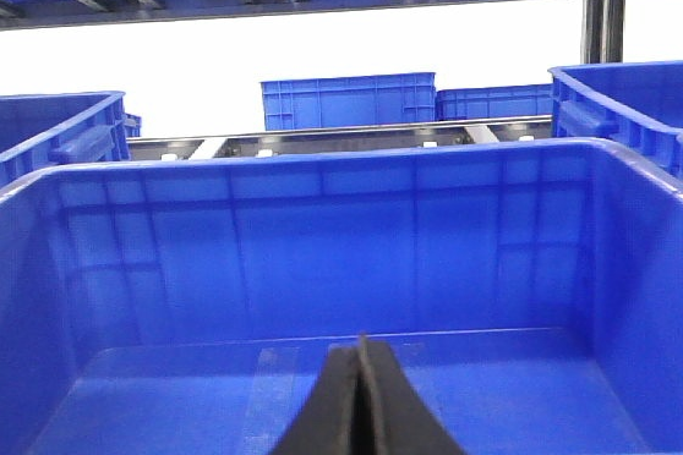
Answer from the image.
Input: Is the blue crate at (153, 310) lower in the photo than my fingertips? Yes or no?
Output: no
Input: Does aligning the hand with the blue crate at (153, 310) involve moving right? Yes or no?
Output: no
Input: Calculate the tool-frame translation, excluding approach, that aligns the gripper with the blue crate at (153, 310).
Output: 0.165 meters to the left and 0.169 meters down
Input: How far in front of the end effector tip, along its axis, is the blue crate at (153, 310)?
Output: 0.343 meters
